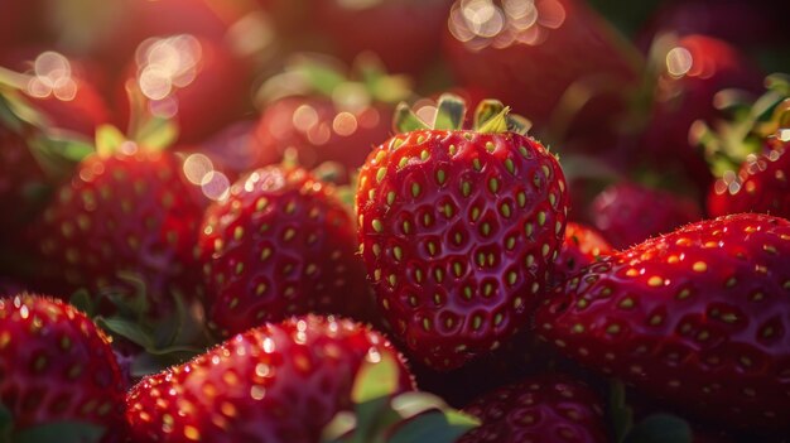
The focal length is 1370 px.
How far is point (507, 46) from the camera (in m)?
0.311
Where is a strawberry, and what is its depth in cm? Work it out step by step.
Position in the image: (459, 230)
Edge pixels: (444, 369), (485, 101)
Span in the image = sqrt((485 - 444)^2 + (369 - 101)^2) = 271 px
Physical span: about 4.0 cm
Depth = focal length * physical span / span in the image = 1370 * 4.0 / 271 = 20.2 cm
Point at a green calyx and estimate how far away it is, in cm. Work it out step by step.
Position in the image: (457, 114)
Edge pixels: (395, 115), (530, 123)
Span in the image = sqrt((530 - 395)^2 + (123 - 115)^2) = 135 px
Physical span: about 2.2 cm
Depth = focal length * physical span / span in the image = 1370 * 2.2 / 135 = 22.3 cm
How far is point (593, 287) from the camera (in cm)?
20.5
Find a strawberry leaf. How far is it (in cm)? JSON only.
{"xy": [128, 331], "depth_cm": 21.8}
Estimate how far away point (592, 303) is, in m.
0.203
